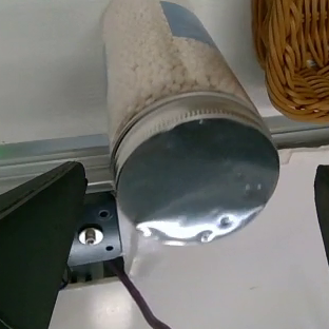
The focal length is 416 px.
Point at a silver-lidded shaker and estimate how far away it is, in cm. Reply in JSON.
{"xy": [183, 138], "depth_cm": 12.7}
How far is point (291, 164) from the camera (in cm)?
35.0
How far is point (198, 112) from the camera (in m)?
0.13
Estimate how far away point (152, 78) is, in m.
0.15
